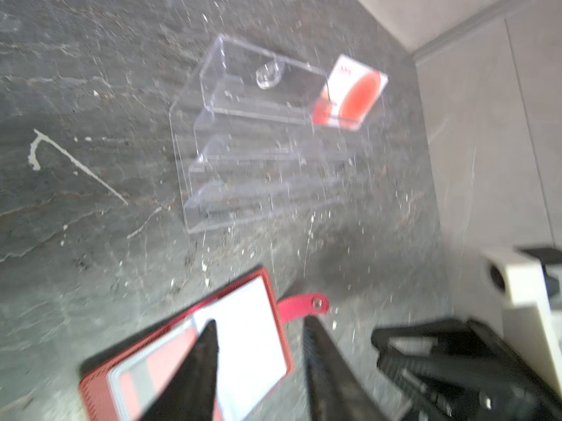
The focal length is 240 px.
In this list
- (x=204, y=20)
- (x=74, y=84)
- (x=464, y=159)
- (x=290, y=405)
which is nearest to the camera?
(x=74, y=84)

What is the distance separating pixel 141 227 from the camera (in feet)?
0.577

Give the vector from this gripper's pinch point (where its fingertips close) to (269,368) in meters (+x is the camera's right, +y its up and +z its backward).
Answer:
(-0.003, -0.095, -0.136)

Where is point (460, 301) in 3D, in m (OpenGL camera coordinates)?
(0.458, -0.219, -0.659)

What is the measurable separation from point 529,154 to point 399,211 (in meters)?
0.350

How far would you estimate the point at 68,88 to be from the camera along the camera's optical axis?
15.2 cm

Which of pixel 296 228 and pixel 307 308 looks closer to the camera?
pixel 307 308

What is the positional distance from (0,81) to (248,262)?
0.713 feet

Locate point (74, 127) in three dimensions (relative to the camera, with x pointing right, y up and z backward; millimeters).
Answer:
(-146, 55, -153)

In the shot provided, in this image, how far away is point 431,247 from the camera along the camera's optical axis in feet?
1.887

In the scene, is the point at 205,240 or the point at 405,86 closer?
the point at 205,240

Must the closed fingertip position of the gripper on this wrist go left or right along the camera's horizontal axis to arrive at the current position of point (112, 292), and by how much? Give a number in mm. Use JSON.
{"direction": "left", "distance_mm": 111}

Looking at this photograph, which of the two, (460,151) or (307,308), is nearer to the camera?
(307,308)

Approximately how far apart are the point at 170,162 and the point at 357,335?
32.2cm

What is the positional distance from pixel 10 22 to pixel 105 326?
0.651ft

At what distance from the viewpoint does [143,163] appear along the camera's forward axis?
0.181 metres

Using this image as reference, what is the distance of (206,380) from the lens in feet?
0.256

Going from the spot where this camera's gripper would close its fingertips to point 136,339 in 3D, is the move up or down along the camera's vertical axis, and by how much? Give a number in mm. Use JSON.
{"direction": "down", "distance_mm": 41}

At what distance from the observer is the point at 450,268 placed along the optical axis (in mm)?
642

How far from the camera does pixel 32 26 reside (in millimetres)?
141

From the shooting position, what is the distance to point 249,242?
0.242 metres

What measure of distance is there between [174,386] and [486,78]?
84.6cm

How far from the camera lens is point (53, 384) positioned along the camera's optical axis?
0.136 m

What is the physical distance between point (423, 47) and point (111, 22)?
796mm

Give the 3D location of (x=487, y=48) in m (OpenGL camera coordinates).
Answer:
(0.509, 0.376, -0.612)

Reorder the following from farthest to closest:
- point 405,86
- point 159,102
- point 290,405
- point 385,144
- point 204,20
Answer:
point 405,86 → point 385,144 → point 290,405 → point 204,20 → point 159,102

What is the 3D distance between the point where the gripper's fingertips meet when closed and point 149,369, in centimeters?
12.2
